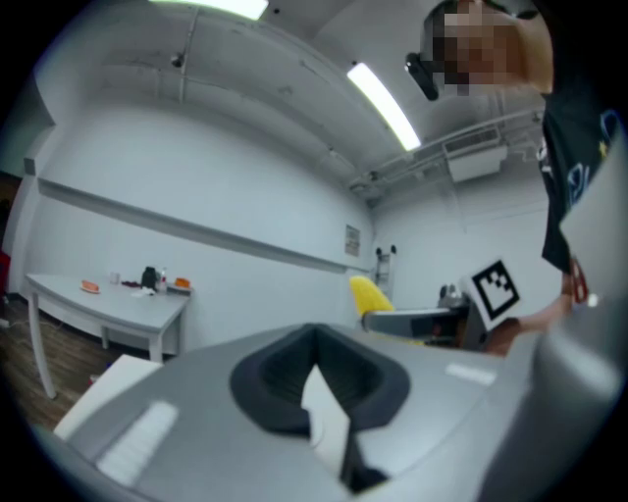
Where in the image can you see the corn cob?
(371,292)

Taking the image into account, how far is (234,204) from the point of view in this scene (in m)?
1.502

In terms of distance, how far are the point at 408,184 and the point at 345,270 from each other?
2217 millimetres

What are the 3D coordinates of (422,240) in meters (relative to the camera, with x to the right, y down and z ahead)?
(1.910, -0.167, 2.294)

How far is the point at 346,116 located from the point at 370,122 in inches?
13.73

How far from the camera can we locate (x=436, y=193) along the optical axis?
2.186 m

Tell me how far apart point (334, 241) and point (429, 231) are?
1.714 metres

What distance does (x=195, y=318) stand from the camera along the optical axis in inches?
47.74

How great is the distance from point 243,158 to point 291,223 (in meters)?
1.052

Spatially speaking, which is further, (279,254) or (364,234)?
(364,234)

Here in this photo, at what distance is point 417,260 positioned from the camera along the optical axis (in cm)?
229.4

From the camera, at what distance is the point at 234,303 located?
1479 mm

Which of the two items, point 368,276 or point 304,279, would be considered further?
point 368,276

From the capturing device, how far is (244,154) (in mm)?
1595

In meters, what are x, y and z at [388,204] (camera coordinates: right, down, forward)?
(1.612, -1.010, 2.993)

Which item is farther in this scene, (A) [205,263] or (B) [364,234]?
(B) [364,234]

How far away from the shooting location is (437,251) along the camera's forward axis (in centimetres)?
205.5

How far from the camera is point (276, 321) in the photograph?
1.749m
